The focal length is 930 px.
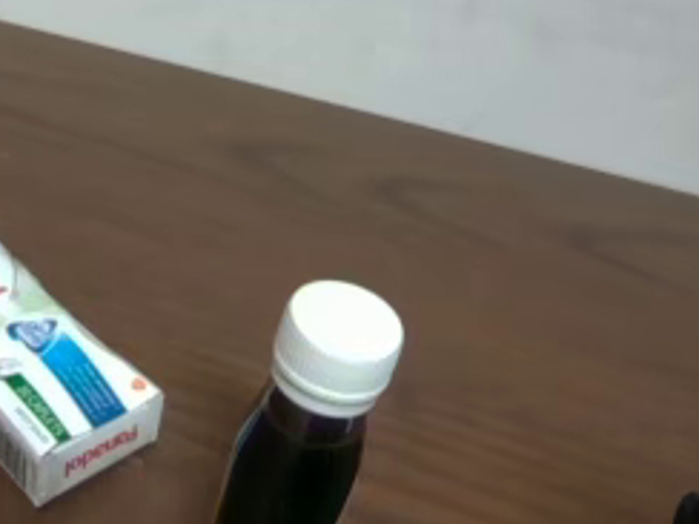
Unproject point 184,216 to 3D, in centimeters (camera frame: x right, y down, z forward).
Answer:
(-8.2, -2.3, 45.5)

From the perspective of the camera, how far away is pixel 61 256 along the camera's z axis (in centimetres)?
40.0

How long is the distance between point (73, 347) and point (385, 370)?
0.12m

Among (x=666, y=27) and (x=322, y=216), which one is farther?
(x=666, y=27)

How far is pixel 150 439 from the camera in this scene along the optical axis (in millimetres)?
313

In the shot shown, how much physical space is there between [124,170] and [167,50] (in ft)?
0.49

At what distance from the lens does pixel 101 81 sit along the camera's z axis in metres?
0.55

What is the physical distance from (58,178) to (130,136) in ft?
0.22

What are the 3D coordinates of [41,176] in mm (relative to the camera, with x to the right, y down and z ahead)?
(-154, -43, 448)

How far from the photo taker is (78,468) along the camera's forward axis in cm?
29.0

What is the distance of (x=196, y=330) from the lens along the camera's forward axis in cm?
38.7

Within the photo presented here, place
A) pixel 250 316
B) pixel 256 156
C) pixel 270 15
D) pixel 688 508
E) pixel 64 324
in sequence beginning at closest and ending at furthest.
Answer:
pixel 688 508
pixel 64 324
pixel 250 316
pixel 256 156
pixel 270 15

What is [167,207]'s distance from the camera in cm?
45.8

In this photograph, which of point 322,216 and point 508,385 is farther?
point 322,216

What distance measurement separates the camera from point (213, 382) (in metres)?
0.36

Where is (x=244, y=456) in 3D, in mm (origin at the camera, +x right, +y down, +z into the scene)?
(-28, 50, 241)

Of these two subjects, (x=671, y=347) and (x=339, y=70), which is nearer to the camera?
(x=671, y=347)

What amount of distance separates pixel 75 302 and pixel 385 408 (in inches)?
5.26

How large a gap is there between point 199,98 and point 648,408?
30.6 cm

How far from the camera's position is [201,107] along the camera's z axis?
561mm

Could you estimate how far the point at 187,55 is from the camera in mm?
597

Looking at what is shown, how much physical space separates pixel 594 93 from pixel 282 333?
434mm

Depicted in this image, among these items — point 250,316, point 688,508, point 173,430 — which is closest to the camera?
point 688,508
